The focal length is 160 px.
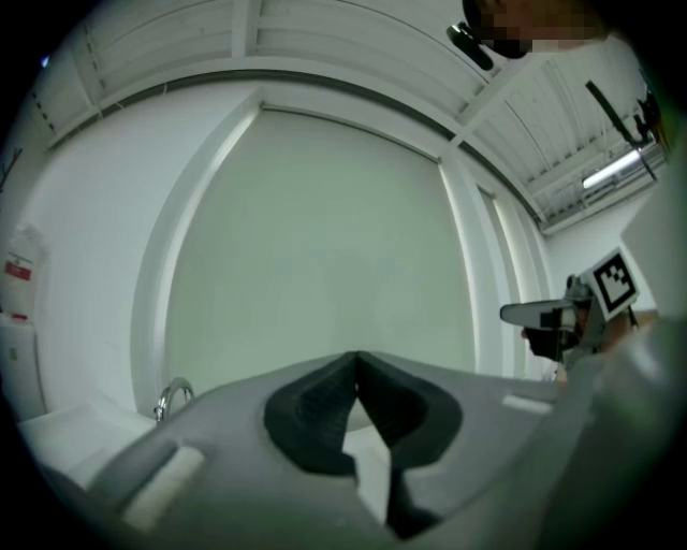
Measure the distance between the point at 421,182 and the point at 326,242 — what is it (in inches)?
36.60

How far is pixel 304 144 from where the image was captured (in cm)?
80.6

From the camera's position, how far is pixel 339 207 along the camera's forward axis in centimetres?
74.3

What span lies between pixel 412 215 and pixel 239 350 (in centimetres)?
106.7

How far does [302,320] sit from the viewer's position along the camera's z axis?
1.818 ft

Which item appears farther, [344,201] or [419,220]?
[419,220]

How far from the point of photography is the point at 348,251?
690mm

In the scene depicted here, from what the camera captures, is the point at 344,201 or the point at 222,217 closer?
the point at 222,217

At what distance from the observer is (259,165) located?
26.47 inches

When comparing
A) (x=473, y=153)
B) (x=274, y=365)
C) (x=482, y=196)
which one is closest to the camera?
(x=274, y=365)

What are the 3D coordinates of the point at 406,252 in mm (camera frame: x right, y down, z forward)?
(304, -104, 794)

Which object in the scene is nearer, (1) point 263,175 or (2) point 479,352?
(1) point 263,175

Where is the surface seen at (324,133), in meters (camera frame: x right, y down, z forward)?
(-0.149, -0.949, 0.893)

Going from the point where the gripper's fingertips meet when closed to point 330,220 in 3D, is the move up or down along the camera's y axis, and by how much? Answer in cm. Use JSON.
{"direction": "up", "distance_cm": 29.0}

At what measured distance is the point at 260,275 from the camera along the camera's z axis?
54.9 centimetres

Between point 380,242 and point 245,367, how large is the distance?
75.7 centimetres

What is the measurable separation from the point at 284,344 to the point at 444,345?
753 mm

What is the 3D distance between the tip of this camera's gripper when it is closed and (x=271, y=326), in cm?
50.4

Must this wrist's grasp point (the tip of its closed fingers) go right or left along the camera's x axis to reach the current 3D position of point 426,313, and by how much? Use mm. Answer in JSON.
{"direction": "right", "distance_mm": 383}

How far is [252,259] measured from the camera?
1.822 ft

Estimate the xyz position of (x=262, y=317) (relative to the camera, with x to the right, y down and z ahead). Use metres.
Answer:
(-0.292, 0.153, 0.514)

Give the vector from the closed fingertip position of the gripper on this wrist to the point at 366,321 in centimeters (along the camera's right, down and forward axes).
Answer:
(7.1, 14.0, 51.7)

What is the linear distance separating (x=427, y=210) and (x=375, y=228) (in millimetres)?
488

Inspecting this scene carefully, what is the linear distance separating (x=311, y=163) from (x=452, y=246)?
0.998 m

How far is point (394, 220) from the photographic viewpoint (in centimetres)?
83.4

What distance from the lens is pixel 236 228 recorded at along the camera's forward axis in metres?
0.563

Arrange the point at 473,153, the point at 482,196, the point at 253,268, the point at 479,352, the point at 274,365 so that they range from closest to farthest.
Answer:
1. the point at 274,365
2. the point at 253,268
3. the point at 479,352
4. the point at 473,153
5. the point at 482,196
